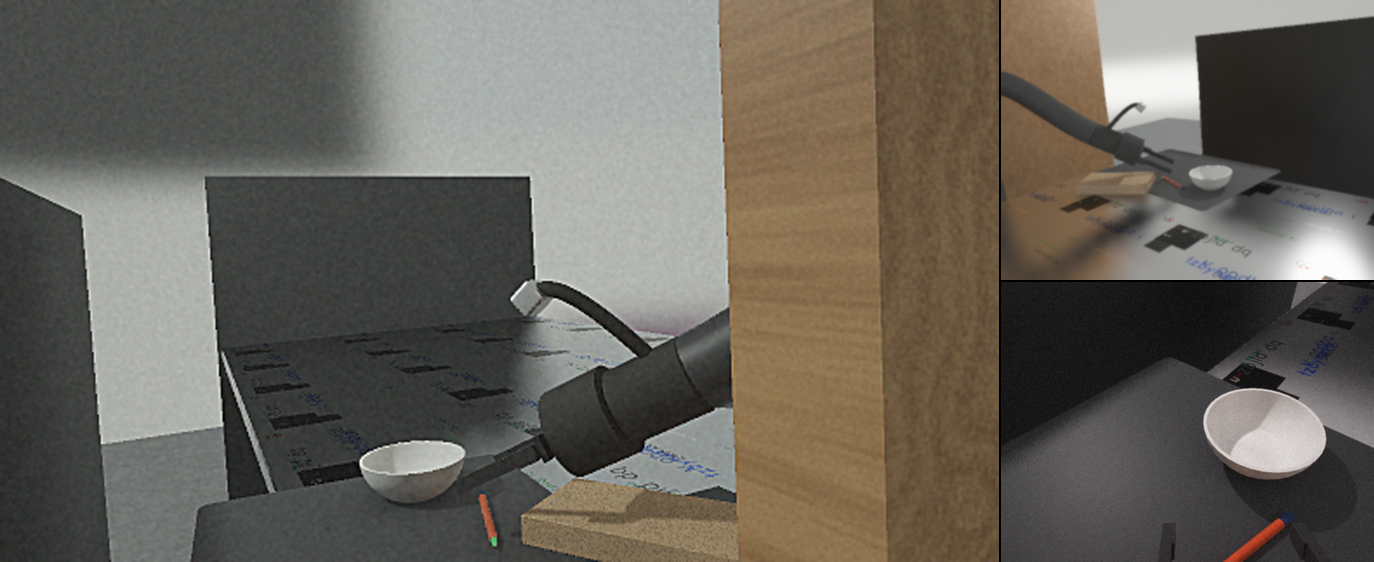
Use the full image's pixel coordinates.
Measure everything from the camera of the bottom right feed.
the bowl located at (x=1264, y=433) horizontal offset from tool tip (centimeters; count left as positive)	-5.8
the bowl located at (x=1264, y=433) vertical misalignment, end effector frame (centimeters; use signs: + is up)	1.9
depth to the bowl located at (x=1264, y=433) (centimeters)	27.8
